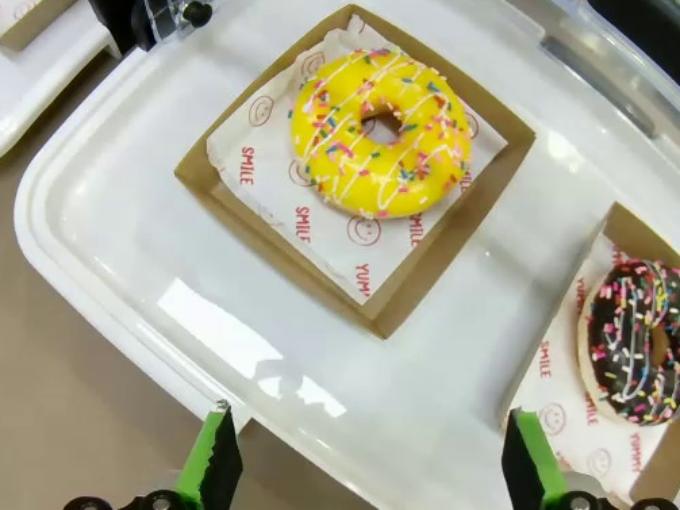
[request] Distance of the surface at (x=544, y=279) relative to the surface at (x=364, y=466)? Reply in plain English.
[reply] It comes to 0.143 m.
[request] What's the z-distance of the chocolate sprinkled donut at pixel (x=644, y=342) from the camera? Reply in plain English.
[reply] Roughly 0.219 m.
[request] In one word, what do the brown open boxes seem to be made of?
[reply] Cardboard
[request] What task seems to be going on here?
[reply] Handling or packing donuts
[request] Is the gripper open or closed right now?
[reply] Open
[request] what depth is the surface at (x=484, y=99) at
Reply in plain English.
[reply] That's 0.255 m.
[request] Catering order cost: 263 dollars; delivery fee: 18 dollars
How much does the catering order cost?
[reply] 263 dollars
